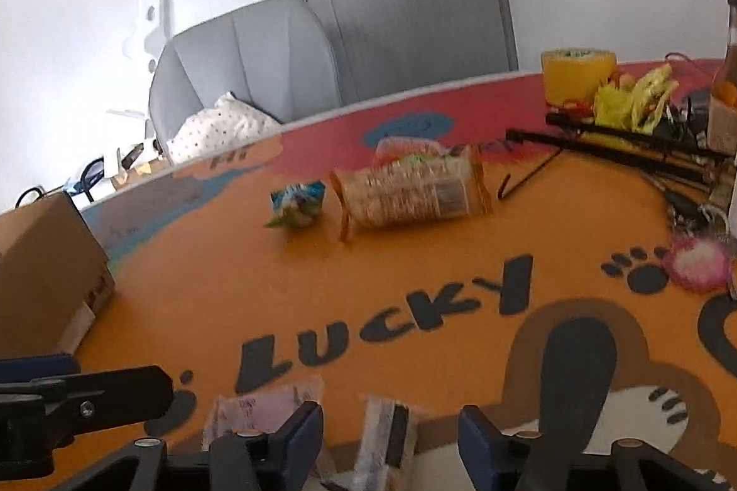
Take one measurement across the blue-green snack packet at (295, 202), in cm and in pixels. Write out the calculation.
Actual size ≈ 3.4 cm
Opposite edges: (295, 228), (296, 184)
Size in pixels = √((296 − 295)² + (228 − 184)²) = 44 px
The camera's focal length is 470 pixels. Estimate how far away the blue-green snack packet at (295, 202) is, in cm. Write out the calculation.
Depth = focal length × actual size / size in pixels = 470 × 3.4 / 44 = 36.3 cm
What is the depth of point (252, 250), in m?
0.35
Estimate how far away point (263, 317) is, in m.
0.29
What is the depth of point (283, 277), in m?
0.32
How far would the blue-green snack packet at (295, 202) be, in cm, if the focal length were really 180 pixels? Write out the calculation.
Depth = focal length × actual size / size in pixels = 180 × 3.4 / 44 = 13.9 cm
